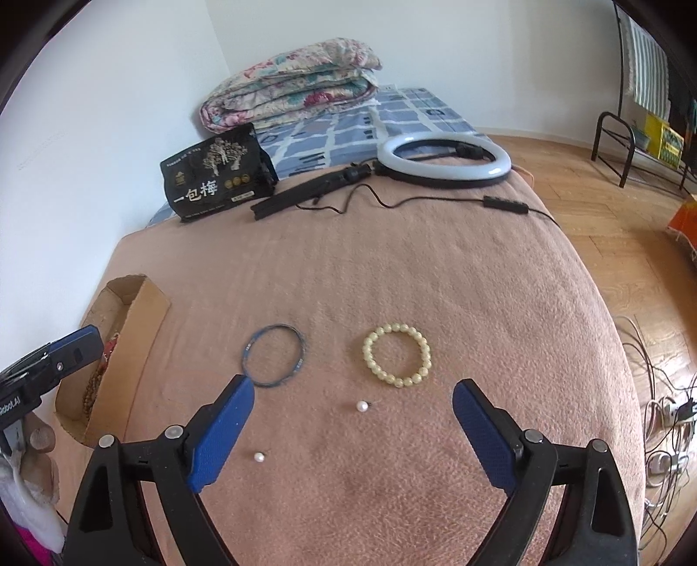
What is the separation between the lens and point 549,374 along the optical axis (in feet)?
0.600

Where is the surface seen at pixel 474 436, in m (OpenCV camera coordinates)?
(0.046, 0.050, 0.084)

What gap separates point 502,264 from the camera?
26.4cm

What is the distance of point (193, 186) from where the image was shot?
436 mm

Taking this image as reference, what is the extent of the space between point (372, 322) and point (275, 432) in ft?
0.447

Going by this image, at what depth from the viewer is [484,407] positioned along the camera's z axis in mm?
83

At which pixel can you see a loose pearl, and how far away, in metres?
(362, 406), 0.204 metres

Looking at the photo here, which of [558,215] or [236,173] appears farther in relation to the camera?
[558,215]

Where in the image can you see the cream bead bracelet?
(397, 355)

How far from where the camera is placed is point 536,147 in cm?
109.3

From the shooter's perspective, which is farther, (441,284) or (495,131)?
(495,131)

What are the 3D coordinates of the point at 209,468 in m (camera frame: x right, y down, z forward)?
(-0.044, 0.052, 0.064)

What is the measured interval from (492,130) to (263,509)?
1853 mm

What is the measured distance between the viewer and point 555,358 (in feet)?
0.620

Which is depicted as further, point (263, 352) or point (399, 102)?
point (399, 102)

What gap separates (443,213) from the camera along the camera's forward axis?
0.337 metres

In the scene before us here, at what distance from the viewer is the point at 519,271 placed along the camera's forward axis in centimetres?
25.2

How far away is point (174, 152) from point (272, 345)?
98.0cm

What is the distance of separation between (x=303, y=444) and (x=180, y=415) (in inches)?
5.97
